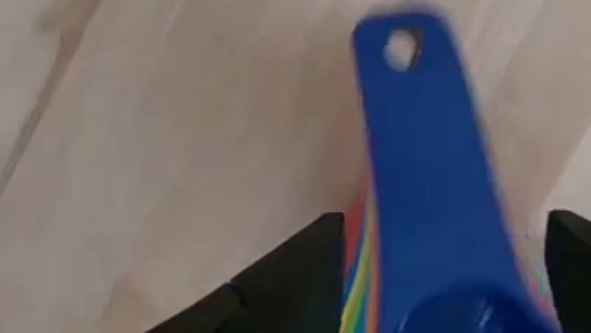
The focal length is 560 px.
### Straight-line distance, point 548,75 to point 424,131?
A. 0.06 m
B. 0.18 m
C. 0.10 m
C.

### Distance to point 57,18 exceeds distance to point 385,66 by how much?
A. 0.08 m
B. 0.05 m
B.

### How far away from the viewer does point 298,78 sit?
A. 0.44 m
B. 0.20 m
B.

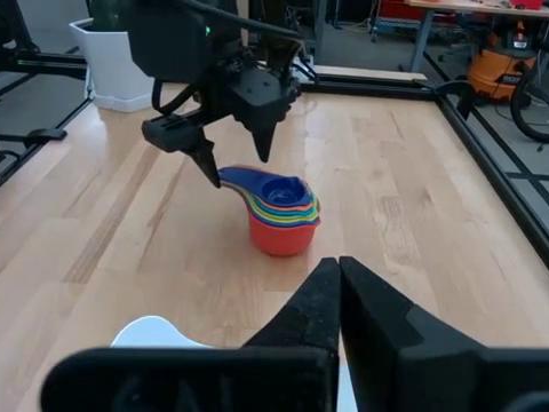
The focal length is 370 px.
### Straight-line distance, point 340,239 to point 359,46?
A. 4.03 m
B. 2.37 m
A.

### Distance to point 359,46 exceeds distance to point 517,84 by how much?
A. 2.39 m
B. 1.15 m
B.

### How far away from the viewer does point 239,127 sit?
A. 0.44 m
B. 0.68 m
B.

